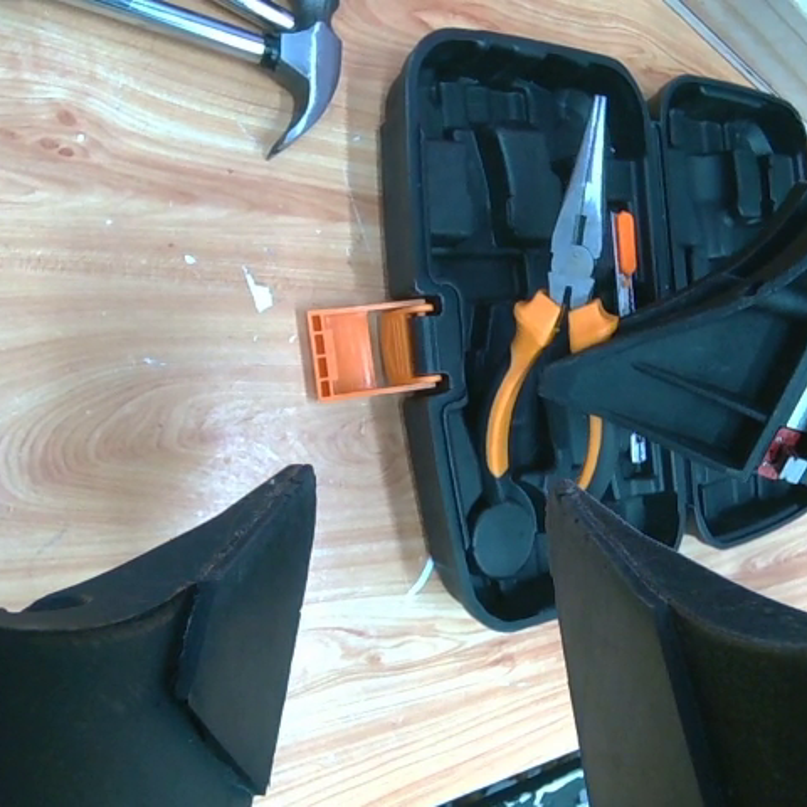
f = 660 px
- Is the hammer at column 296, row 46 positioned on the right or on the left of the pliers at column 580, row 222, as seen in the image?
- Left
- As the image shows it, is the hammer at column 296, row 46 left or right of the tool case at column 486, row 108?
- Left
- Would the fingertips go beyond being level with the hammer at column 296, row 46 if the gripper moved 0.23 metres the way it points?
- Yep
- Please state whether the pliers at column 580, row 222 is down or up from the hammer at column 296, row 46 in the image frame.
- Down
